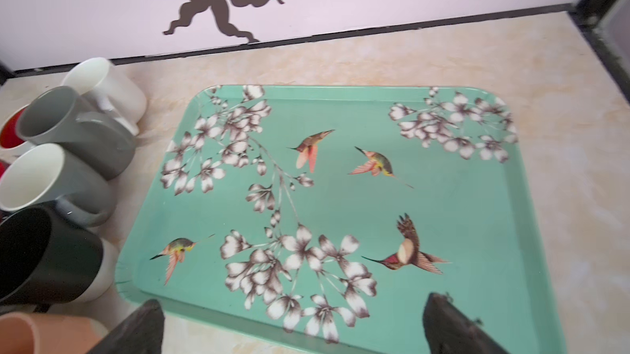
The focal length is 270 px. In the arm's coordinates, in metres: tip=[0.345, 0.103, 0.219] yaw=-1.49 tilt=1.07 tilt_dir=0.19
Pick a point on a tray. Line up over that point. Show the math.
Tray: at (312, 273)
Where the gripper would land: (336, 341)
Offset right in the picture ~ -0.021 m
Offset up in the picture ~ 0.059 m
Picture right, in the arm's axes = (cos(yaw), sin(yaw)) = (cos(-1.49), sin(-1.49)) = (0.081, -0.997)
Picture up, in the arm's axes = (-sin(yaw), cos(yaw)) = (0.997, 0.081)
Move = offset right * picture right + offset up * picture up = -0.021 * (0.081, -0.997) + 0.059 * (0.997, 0.081) = (0.057, 0.026) m
New position = tip + move = (0.345, 0.103) + (0.057, 0.026) = (0.402, 0.129) m
Length of the move = sqrt(0.057**2 + 0.026**2) = 0.063 m
Lined up already (within 0.02 m)? 0.063 >= 0.02, so no
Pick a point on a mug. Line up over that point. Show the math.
Mug: at (49, 112)
Where the gripper would land: (336, 341)
Offset right in the picture ~ -0.362 m
Offset up in the picture ~ 0.244 m
Picture right, in the arm's axes = (cos(yaw), sin(yaw)) = (cos(-1.49), sin(-1.49)) = (0.081, -0.997)
Picture up, in the arm's axes = (-sin(yaw), cos(yaw)) = (0.997, 0.081)
Move = offset right * picture right + offset up * picture up = -0.362 * (0.081, -0.997) + 0.244 * (0.997, 0.081) = (0.214, 0.381) m
New position = tip + move = (0.345, 0.103) + (0.214, 0.381) = (0.559, 0.484) m
Length of the move = sqrt(0.214**2 + 0.381**2) = 0.437 m
Lined up already (within 0.02 m)? 0.437 >= 0.02, so no
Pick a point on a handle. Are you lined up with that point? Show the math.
Handle: at (105, 104)
Where the gripper would land: (336, 341)
Offset right in the picture ~ -0.307 m
Offset up in the picture ~ 0.272 m
Picture right, in the arm's axes = (cos(yaw), sin(yaw)) = (cos(-1.49), sin(-1.49)) = (0.081, -0.997)
Picture up, in the arm's axes = (-sin(yaw), cos(yaw)) = (0.997, 0.081)
Move = offset right * picture right + offset up * picture up = -0.307 * (0.081, -0.997) + 0.272 * (0.997, 0.081) = (0.246, 0.328) m
New position = tip + move = (0.345, 0.103) + (0.246, 0.328) = (0.591, 0.431) m
Length of the move = sqrt(0.246**2 + 0.328**2) = 0.410 m
Lined up (within 0.02 m)? 0.410 >= 0.02, so no
